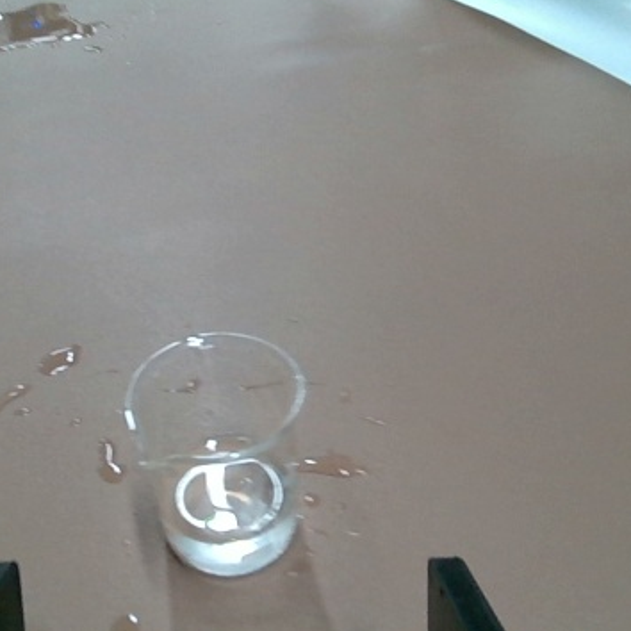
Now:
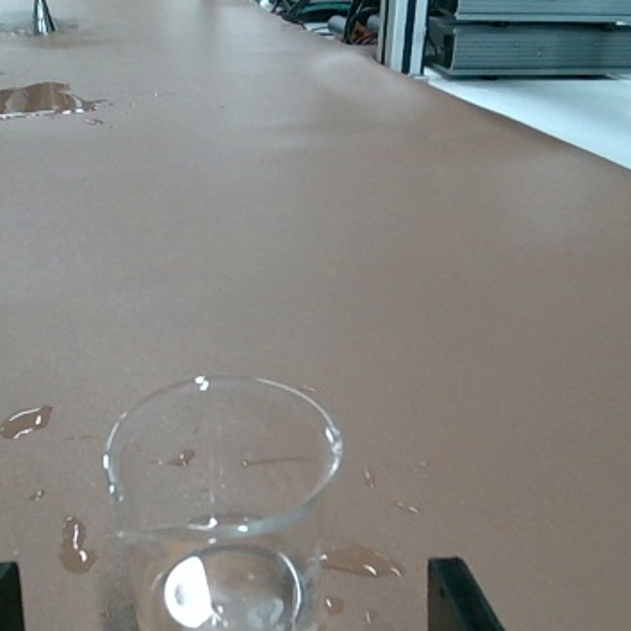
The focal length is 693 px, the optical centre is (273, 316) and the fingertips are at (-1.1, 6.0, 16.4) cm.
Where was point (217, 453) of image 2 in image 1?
[218, 382]
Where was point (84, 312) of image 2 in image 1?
[101, 256]
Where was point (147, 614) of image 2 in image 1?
[167, 514]
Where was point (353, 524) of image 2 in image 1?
[330, 436]
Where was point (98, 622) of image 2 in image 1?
[132, 519]
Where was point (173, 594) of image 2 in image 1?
[185, 501]
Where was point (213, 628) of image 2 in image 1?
[215, 523]
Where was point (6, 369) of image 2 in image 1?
[38, 313]
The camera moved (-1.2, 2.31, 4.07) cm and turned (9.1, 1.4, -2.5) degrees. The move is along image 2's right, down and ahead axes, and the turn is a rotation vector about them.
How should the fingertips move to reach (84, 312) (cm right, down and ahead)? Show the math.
In image 1: (101, 256)
Lens distortion: small
With the camera's turn undone = (101, 256) rotated by (-9.1, -1.4, 2.5) degrees = (84, 358)
Parallax in y = 358 - 312 = 46 px
Pixels from centre = 358 - 316 = 42 px
Depth = (focal length * move down - pixels from centre * move ahead) / parallax = (693 * 2.31 - 42 * 4.07) / 46 = (1600.83 - 170.94) / 46 = 1429.89 / 46 = 31.1 cm
Right of the camera = (x - centre x) * depth / focal length = (84 - 273) * 31.1 / 693 = -8.5 cm
Down from the camera = (y - centre y) * depth / focal length = (312 - 316) * 31.1 / 693 = -0.2 cm
Offset = (right, down, depth) - fingertips = (-8.5, -0.2, 31.1) - (-1.1, 6.0, 16.4) = (-7.4, -6.2, 14.7) cm
Would the fingertips close on that exact spot? no
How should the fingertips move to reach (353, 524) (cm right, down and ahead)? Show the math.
In image 1: (330, 436)
Lens distortion: small
With the camera's turn undone = (330, 436) rotated by (-9.1, -1.4, 2.5) degrees = (307, 555)
Parallax in x = 307 - 353 = -46 px
Pixels from centre = 307 - 273 = 34 px
Depth = (focal length * move right - pixels from centre * move ahead) / parallax = (693 * (-1.2) - 34 * 4.07) / (-46) = (-831.6 - 138.38) / (-46) = -969.98 / (-46) = 21.1 cm
Right of the camera = (x - centre x) * depth / focal length = (353 - 273) * 21.1 / 693 = 2.4 cm
Down from the camera = (y - centre y) * depth / focal length = (524 - 316) * 21.1 / 693 = 6.3 cm
Offset = (right, down, depth) - fingertips = (2.4, 6.3, 21.1) - (-1.1, 6.0, 16.4) = (3.5, 0.3, 4.7) cm
Would the fingertips close on that exact spot? no
